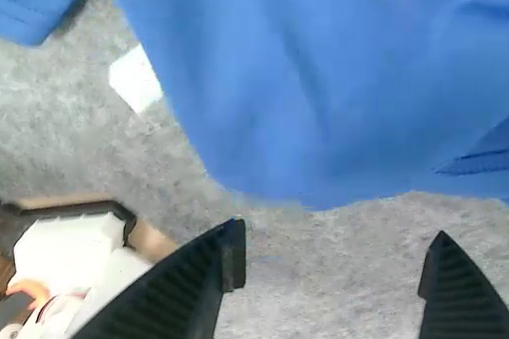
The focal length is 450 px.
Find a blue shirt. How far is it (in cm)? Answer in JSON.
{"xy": [306, 62], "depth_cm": 16.1}
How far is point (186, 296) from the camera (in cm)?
10.0
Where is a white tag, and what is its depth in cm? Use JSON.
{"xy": [135, 79], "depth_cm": 18.4}
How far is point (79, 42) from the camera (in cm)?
17.8
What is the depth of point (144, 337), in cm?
8.6
